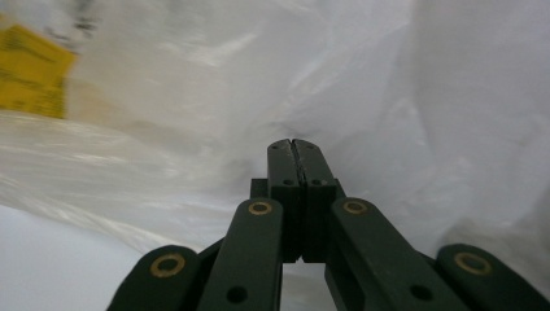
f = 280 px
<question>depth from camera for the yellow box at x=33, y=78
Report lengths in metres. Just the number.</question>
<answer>0.120</answer>
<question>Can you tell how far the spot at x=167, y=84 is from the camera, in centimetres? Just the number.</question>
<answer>16.0</answer>
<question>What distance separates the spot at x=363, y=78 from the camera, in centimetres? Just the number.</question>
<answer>13.5</answer>
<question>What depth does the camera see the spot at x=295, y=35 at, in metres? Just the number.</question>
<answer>0.142</answer>
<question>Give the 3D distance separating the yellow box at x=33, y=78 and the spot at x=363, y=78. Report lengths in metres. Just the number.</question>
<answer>0.147</answer>
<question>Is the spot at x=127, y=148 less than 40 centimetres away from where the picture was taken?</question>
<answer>yes</answer>
